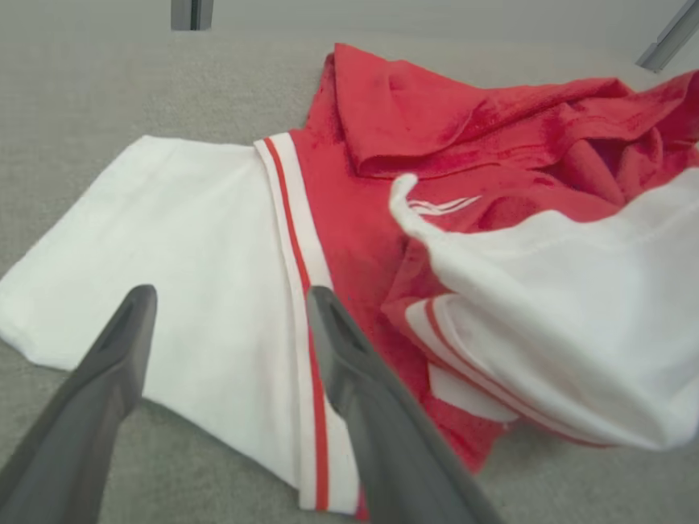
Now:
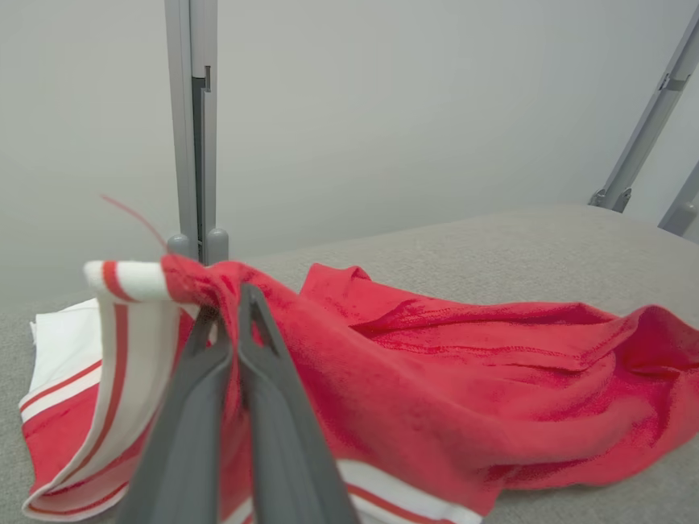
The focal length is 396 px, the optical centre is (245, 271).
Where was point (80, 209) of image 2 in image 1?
out of view
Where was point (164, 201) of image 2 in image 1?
out of view
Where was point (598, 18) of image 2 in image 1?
out of view
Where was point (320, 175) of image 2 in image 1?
out of view
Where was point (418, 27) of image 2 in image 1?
out of view
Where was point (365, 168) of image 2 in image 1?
out of view
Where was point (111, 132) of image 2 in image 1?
out of view
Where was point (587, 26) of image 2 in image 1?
out of view
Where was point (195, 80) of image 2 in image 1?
out of view
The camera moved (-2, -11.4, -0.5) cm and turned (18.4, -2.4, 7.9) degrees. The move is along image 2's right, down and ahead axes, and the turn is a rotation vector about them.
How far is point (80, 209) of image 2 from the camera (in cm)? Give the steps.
In image 1: out of view, so can't triangulate
Estimated depth ~ 59.2 cm
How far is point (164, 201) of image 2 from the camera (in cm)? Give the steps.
In image 1: out of view, so can't triangulate
Estimated depth ~ 63.0 cm
